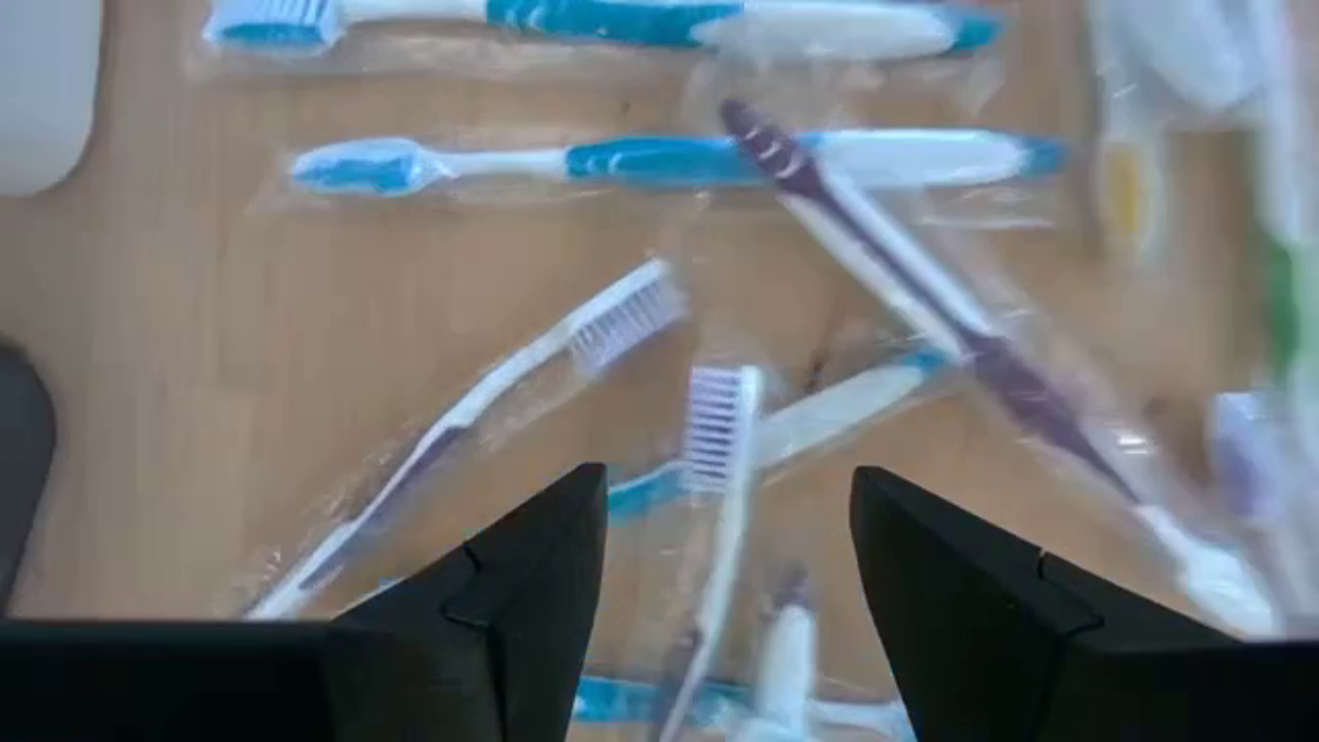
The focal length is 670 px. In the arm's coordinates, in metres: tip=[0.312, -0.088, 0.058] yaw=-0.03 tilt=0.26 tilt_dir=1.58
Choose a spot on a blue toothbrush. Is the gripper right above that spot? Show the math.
Blue toothbrush: pixel (850, 34)
Spot straight below the gripper: (711, 440)
Error right in the picture: about 0.031 m
Error up in the picture: about 0.094 m
Picture right, in the arm's axes = (cos(yaw), sin(yaw)) = (cos(-0.03), sin(-0.03)) = (1.000, -0.030)
Picture up, in the arm's axes = (-sin(yaw), cos(yaw)) = (0.030, 1.000)
Move = error right * picture right + error up * picture up = 0.031 * (1.000, -0.030) + 0.094 * (0.030, 1.000) = (0.034, 0.093) m
Target = tip + move = (0.312, -0.088) + (0.034, 0.093) = (0.346, 0.005) m
Distance to move = sqrt(0.034^2 + 0.093^2) = 0.099 m
Lined up (within 0.02 m)? 0.099 >= 0.02, so no
